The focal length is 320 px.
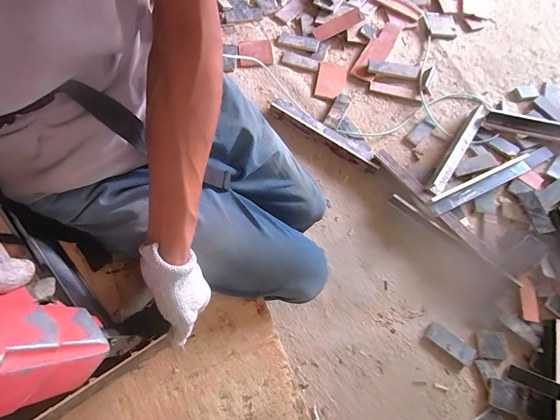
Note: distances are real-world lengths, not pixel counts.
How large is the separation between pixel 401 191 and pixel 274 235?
3.243 feet

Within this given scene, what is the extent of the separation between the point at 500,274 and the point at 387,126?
0.729m

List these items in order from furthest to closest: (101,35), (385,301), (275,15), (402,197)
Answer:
(275,15)
(402,197)
(385,301)
(101,35)

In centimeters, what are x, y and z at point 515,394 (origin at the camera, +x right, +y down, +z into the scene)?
(72.9, 58.2, 111.1)

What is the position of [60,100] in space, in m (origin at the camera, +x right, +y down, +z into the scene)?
(-0.229, -0.113, 0.311)

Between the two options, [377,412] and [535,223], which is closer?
[377,412]

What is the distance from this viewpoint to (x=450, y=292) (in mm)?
1228

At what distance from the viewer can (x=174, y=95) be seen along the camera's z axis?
30.4 cm

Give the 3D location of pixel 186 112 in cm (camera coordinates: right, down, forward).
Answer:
(-9.4, -9.7, 31.3)

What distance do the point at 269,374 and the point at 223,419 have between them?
0.083 metres

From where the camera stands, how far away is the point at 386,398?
107.6 cm

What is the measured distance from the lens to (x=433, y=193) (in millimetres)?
1294

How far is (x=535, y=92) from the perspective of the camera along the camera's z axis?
1653 millimetres

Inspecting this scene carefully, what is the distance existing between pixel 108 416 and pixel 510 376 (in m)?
1.229

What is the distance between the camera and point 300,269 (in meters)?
0.469

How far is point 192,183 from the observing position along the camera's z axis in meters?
0.340

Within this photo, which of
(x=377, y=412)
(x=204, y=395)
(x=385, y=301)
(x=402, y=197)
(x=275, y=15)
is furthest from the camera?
(x=275, y=15)

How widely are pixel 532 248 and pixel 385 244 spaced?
0.544 m

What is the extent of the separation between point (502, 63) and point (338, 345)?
62.95 inches

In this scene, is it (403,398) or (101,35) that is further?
(403,398)

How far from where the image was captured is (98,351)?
27.8 cm

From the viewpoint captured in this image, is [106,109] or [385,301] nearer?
[106,109]

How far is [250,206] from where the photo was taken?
49.6 centimetres
